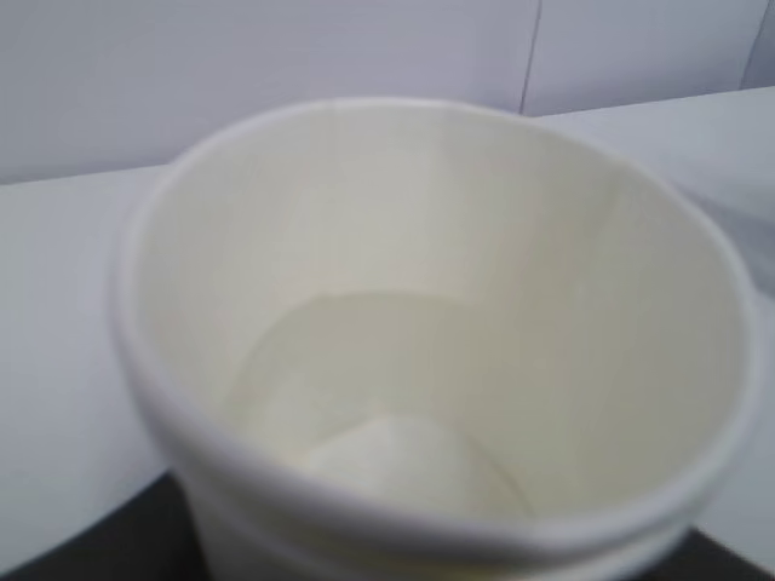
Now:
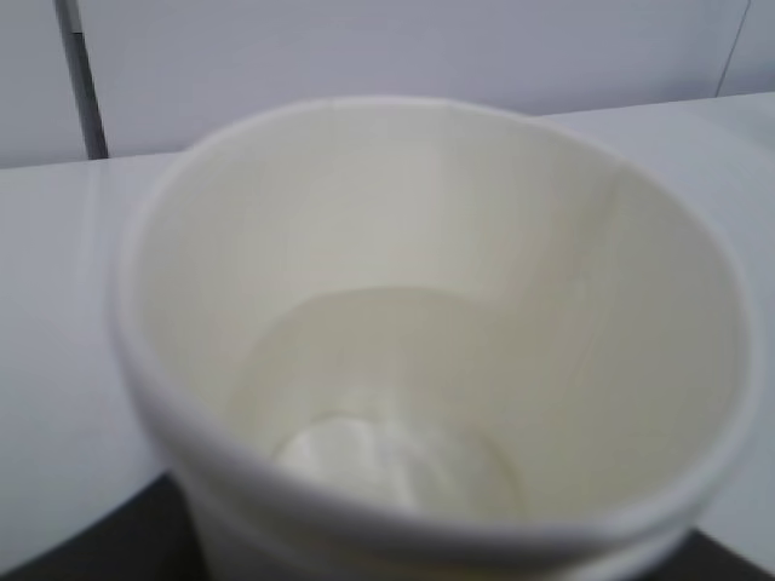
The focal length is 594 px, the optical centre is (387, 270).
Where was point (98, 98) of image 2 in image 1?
out of view
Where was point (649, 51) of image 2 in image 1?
[446, 78]
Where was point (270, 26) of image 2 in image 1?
[11, 56]
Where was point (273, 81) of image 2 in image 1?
[24, 113]
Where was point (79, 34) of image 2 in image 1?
out of view
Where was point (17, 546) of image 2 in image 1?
out of view
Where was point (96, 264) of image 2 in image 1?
out of view
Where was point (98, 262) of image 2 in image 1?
out of view
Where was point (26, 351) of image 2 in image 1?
out of view
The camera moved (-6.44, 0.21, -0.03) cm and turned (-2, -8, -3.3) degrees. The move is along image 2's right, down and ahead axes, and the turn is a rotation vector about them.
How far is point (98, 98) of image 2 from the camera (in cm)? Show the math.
Same point in image 1: out of view, so can't triangulate
Depth by eye ≈ 25.9 cm
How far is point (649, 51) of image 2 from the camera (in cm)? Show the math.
Same point in image 1: (446, 78)
Lens distortion: small
With the camera's turn undone = (446, 78) rotated by (2, 8, 3.3) degrees = (545, 56)
Parallax in x = 545 - 649 = -104 px
Pixels from centre = 545 - 387 = 158 px
Depth = (focal length * move right - pixels from centre * move ahead) / parallax = (594 * (-6.44) - 158 * (-0.03)) / (-104) = (-3825.36 - (-4.74)) / (-104) = -3820.62 / (-104) = 36.7 cm
